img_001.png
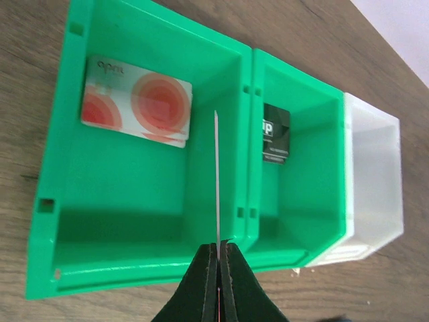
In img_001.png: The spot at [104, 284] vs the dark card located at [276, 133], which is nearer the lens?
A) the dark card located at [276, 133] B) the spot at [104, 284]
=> B
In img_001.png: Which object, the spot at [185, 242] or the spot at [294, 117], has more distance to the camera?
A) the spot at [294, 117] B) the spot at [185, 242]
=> A
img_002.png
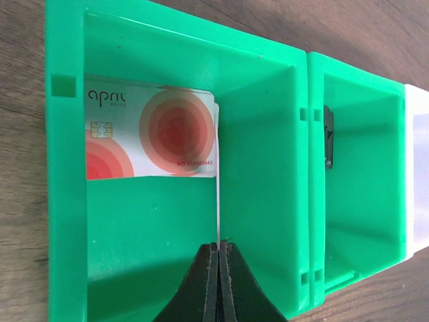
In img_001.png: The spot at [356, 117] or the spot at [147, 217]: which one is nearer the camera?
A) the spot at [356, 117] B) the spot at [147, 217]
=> B
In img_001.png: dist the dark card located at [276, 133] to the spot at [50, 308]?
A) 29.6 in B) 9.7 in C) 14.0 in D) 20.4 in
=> B
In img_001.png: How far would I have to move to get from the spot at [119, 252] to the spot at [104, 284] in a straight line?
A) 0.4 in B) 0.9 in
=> B
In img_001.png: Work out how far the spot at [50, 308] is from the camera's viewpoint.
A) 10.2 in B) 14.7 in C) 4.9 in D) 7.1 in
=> D
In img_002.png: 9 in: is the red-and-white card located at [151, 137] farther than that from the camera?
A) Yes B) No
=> B
